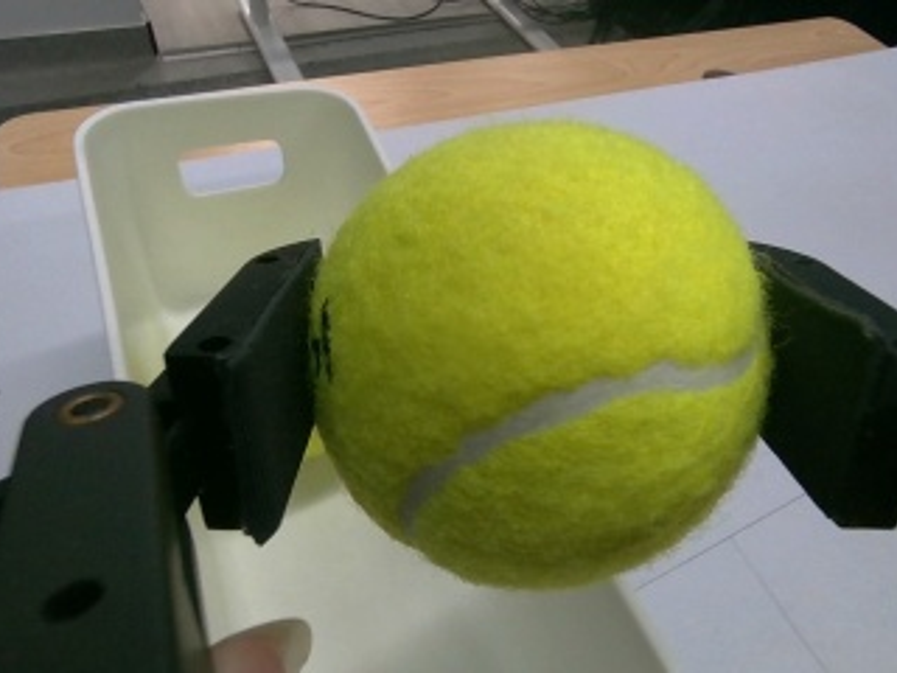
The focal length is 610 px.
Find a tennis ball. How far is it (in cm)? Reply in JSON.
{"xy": [539, 332], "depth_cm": 5.8}
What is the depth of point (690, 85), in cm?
48.7
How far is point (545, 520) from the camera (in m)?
0.062
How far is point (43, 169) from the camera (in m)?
0.355
